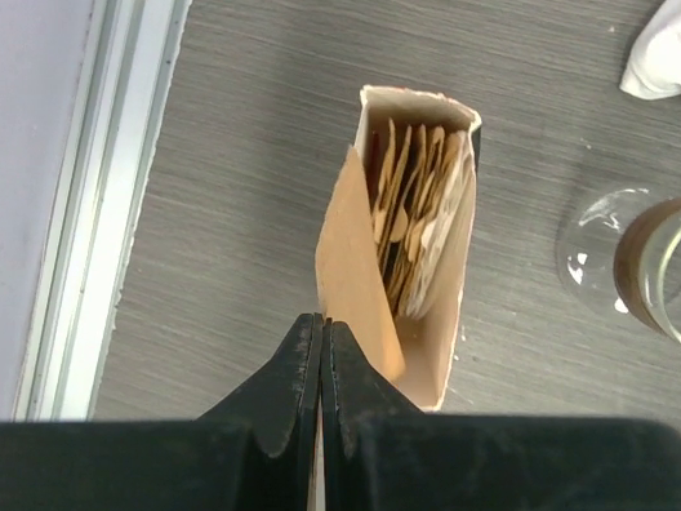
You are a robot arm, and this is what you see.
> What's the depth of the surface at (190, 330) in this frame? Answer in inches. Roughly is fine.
Roughly 16 inches
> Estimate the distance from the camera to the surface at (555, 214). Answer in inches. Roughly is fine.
Roughly 14 inches
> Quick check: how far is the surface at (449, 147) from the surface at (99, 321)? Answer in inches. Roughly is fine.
Roughly 12 inches
